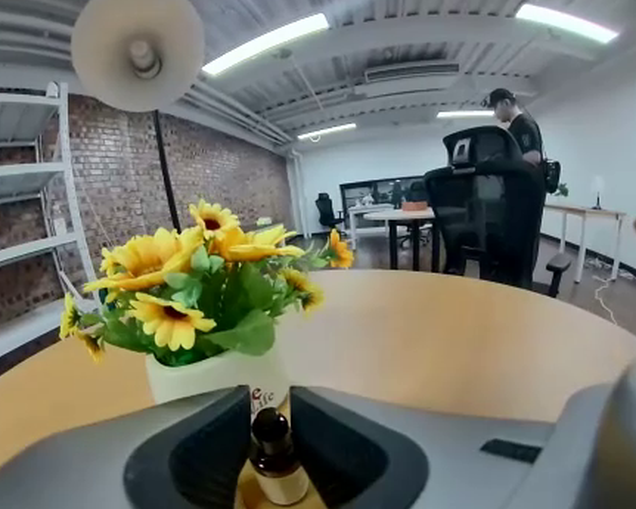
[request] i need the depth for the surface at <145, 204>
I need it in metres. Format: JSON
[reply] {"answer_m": 1.85}
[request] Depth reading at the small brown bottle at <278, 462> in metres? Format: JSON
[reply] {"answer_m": 0.09}
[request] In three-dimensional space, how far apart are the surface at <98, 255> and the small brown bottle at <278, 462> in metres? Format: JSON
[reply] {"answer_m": 2.21}
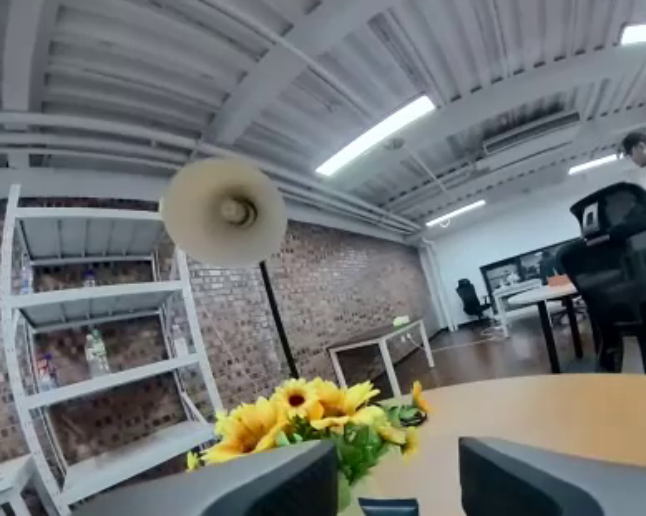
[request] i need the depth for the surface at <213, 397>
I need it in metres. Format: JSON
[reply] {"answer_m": 1.30}
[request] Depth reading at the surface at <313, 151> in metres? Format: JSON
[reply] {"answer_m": 3.06}
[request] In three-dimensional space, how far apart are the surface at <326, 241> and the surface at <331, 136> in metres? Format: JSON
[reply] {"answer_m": 1.38}
